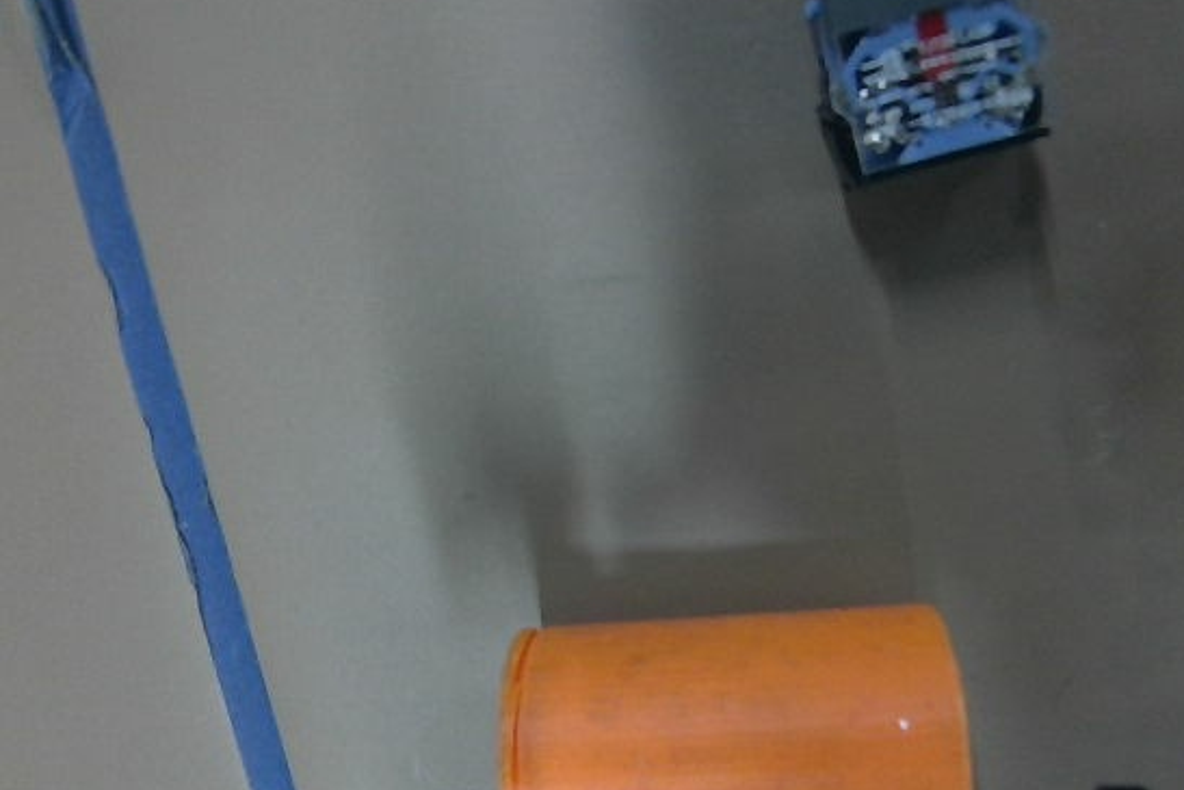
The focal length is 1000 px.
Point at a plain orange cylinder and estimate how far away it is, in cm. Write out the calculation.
Position in the image: (739, 767)
Opposite edges: (501, 752), (968, 730)
Apparent size = √((968 - 501)² + (752 - 730)²) = 468 px
Actual size ≈ 7.9 cm
Distance = focal length · actual size / apparent size = 1000 · 7.9 / 468 = 16.9 cm
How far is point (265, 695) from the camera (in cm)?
21.6
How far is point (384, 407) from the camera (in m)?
0.206
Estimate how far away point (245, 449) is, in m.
0.208
